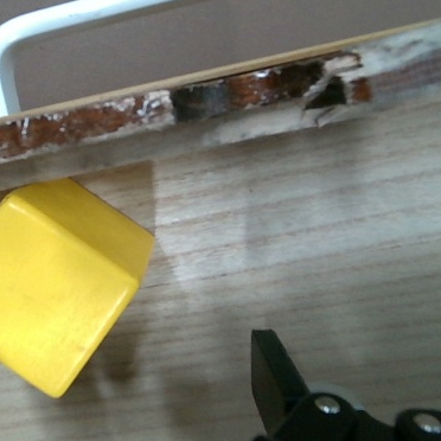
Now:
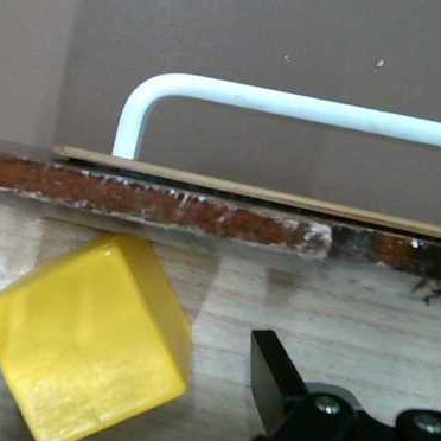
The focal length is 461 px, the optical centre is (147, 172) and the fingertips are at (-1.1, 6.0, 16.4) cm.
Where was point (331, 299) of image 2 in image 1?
[261, 164]
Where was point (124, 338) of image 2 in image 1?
[61, 270]
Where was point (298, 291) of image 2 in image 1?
[228, 170]
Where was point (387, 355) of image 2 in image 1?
[332, 192]
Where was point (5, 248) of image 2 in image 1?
out of view
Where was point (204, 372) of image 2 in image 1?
[180, 280]
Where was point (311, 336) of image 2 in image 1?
[258, 205]
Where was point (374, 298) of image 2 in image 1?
[296, 146]
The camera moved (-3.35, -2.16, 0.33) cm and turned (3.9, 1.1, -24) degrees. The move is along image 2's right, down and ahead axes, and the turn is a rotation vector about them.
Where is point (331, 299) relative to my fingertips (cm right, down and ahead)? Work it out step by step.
Match in image 1: (261, 164)
Lens distortion: small
Corrected for the turn = (261, 164) rotated by (-3.9, -1.1, 24) degrees = (239, 240)
Shift in x = 239 - 331 = -92 px
Pixels from centre = 239 - 147 = 92 px
Depth = (focal length × move right - pixels from centre × move ahead) / shift = (461 × (-3.35) - 92 × 0.33) / (-92) = (-1544.35 - 30.36) / (-92) = -1574.71 / (-92) = 17.1 cm
Right of the camera = (x - centre x) × depth / focal length = (331 - 147) × 17.1 / 461 = 6.8 cm
Down from the camera = (y - centre y) × depth / focal length = (299 - 172) × 17.1 / 461 = 4.7 cm
From the fingertips = (right, down, depth) - fingertips = (6.8, 4.7, 17.1) - (-1.1, 6.0, 16.4) = (7.9, -1.3, 0.7) cm
Between the fingers? no
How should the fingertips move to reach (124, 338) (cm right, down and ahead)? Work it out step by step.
Match in image 1: (61, 270)
Lens distortion: small
Corrected for the turn = (61, 270) rotated by (-3.9, -1.1, 24) degrees = (11, 256)
Shift in x = 11 - 124 = -113 px
Pixels from centre = 11 - 147 = -136 px
Depth = (focal length × move right - pixels from centre × move ahead) / shift = (461 × (-3.35) - (-136) × 0.33) / (-113) = (-1544.35 - (-44.88)) / (-113) = -1499.47 / (-113) = 13.3 cm
Right of the camera = (x - centre x) × depth / focal length = (124 - 147) × 13.3 / 461 = -0.7 cm
Down from the camera = (y - centre y) × depth / focal length = (338 - 172) × 13.3 / 461 = 4.8 cm
From the fingertips = (right, down, depth) - fingertips = (-0.7, 4.8, 13.3) - (-1.1, 6.0, 16.4) = (0.4, -1.2, -3.1) cm
Between the fingers? maybe
